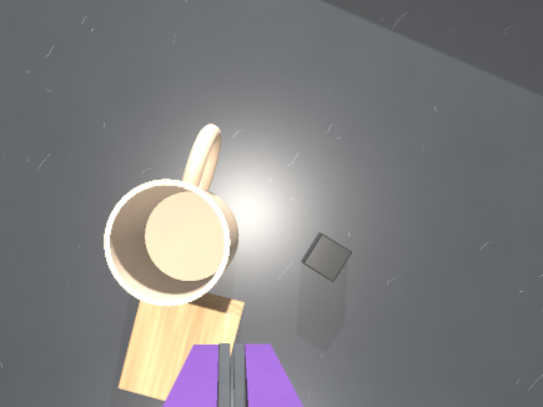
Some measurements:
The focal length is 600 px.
Operator: Estimate depth: the cube @ (174, 340). A rough figure will do.
Robot: 13 inches
Operator: Does the block @ (326, 256) lie beyond 7 inches of the camera?
Robot: Yes
Operator: Where along the depth axis is the mug @ (174, 232), counting from the camera? A rough figure will do.
Robot: 16 inches
Operator: At what distance from the camera does pixel (388, 181) appear? A rough figure will do.
Robot: 16 inches
Operator: Could you check if pixel (482, 217) is closer to the camera than 9 inches?
Robot: No
Operator: how far away is pixel (53, 343) from the camera in this shot
A rough figure will do.
Robot: 16 inches
Operator: How much distance lies between the cube @ (174, 340) and the block @ (326, 256), point to point? A rough figure will do.
Robot: 4 inches
Operator: Tell me how far it is between the mug @ (174, 232) and pixel (162, 185). A rough figure will do.
Robot: 4 inches
